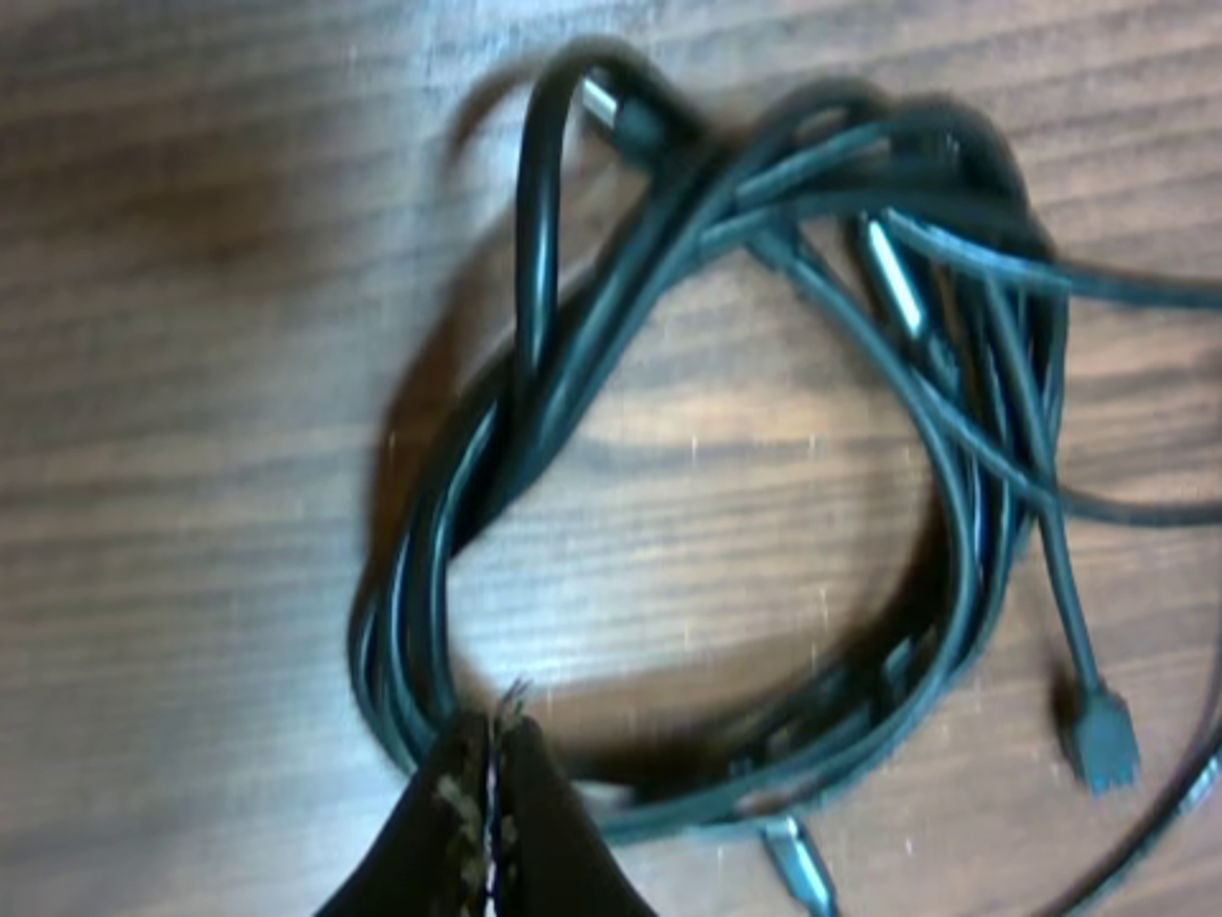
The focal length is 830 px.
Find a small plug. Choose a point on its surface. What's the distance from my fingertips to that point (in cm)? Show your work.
Where the fingertips would meet: pixel (496, 753), depth ≈ 9.5 cm
Small plug: pixel (1098, 737), depth ≈ 19.6 cm
Forward = object depth − fingertip depth = 19.6 − 9.5 = 10.1 cm
Right of the fingertips ≈ 14.3 cm
Down from the fingertips ≈ 3.3 cm
Straight-line distance = √(forward² + right² + down²) = √(10.1² + 14.3² + 3.3²) = 17.8 cm
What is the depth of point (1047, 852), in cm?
22.6
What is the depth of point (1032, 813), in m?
0.22
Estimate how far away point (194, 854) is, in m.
0.17
